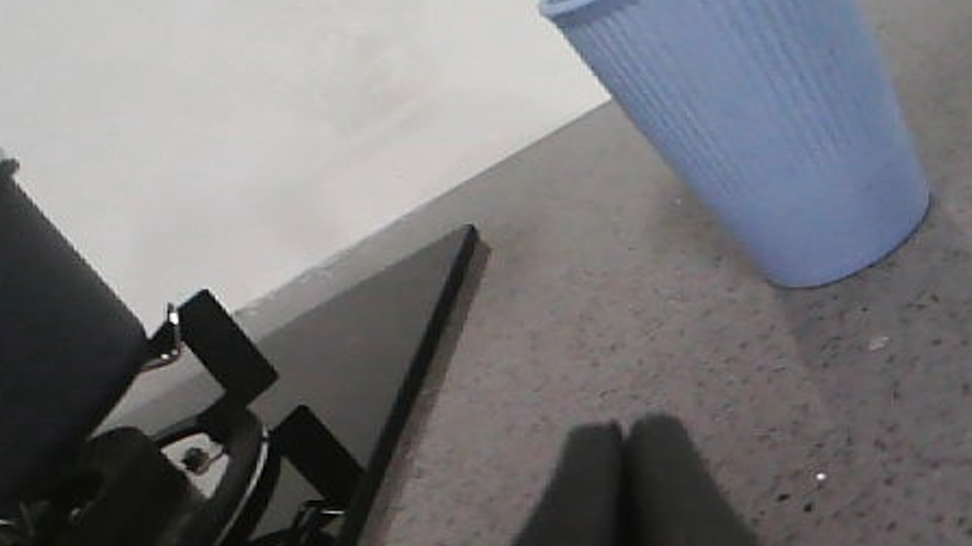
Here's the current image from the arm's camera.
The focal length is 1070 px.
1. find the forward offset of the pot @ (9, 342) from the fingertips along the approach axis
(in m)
Approx. 0.203 m.
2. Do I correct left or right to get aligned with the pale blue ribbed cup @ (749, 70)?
I'd say right.
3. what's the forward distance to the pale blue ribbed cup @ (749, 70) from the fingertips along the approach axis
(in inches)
That'd be 6.5 in.
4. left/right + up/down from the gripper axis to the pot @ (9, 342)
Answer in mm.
The gripper should go 197 mm to the left and 88 mm down.
